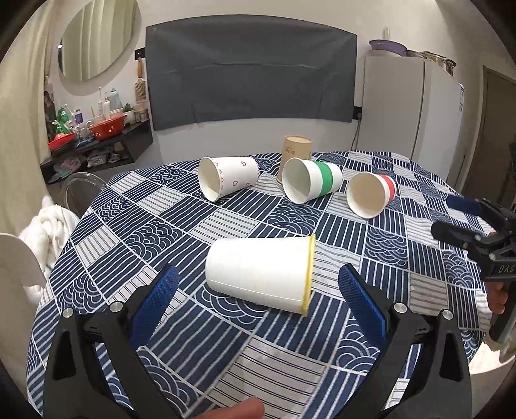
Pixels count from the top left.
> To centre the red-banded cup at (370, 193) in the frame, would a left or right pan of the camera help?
right
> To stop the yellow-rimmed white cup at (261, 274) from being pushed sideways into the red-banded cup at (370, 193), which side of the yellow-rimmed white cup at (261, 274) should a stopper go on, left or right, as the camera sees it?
right
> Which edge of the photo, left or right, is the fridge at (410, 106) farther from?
left
